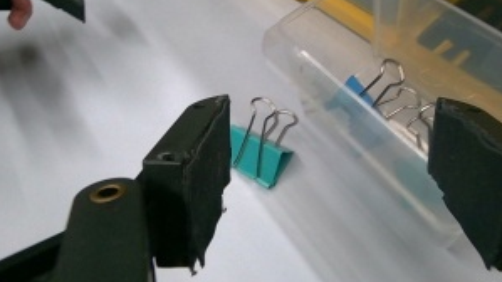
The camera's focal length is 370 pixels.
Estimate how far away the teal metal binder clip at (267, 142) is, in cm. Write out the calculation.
True size: about 3.4 cm
Endpoints: (246, 129), (290, 157)
Size in the image = sqrt((290 - 246)^2 + (157 - 129)^2) = 52 px
Depth = focal length * true size / size in the image = 370 * 3.4 / 52 = 24.2 cm
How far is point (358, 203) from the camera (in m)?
0.223
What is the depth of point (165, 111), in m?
0.284
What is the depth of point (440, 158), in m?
0.096
